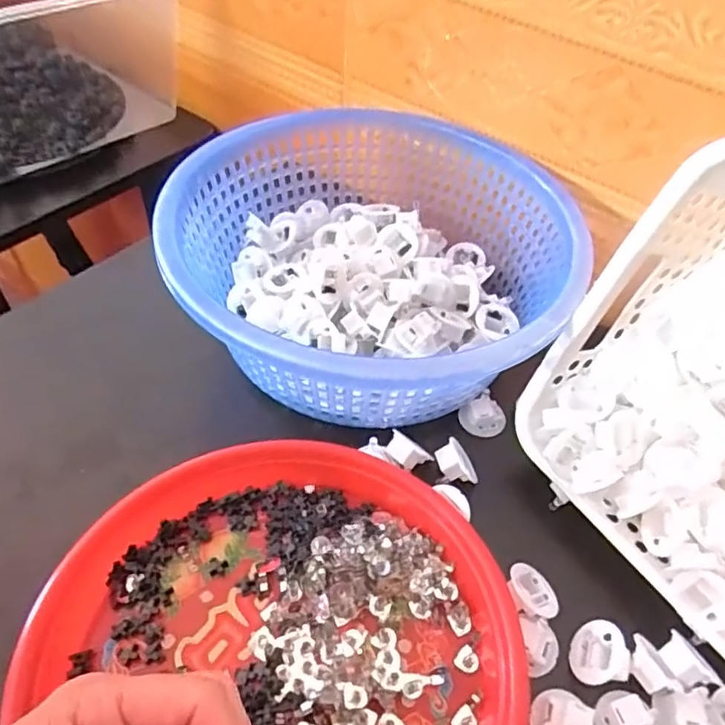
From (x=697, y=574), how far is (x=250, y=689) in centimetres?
23.9

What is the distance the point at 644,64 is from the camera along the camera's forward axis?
389 mm

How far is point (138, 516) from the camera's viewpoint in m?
0.334

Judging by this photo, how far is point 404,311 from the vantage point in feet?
1.404

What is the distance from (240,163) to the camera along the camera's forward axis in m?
0.461

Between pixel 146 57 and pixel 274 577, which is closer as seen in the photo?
pixel 274 577

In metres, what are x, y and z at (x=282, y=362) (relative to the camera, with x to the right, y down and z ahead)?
(-0.041, 0.000, 0.312)

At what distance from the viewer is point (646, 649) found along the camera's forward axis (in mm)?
304

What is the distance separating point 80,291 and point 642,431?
41.0 centimetres

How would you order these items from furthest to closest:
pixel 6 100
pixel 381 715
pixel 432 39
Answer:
1. pixel 6 100
2. pixel 432 39
3. pixel 381 715

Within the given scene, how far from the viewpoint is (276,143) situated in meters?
0.475

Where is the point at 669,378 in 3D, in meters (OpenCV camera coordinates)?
(0.184, 0.010, 0.351)

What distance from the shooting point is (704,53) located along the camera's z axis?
364mm

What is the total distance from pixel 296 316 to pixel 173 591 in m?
0.191

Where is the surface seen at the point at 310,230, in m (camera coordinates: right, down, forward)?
(-0.042, -0.108, 0.501)

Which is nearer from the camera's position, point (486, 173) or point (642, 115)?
point (642, 115)

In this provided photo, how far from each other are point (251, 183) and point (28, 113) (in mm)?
265

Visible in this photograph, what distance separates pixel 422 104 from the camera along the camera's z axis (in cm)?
50.8

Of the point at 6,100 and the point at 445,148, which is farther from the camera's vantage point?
the point at 6,100

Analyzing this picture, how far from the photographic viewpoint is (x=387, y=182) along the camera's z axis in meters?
0.520

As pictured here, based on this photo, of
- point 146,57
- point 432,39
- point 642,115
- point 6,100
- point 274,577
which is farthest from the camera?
point 146,57

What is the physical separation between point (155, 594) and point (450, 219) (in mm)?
367

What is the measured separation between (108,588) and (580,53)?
1.464 feet
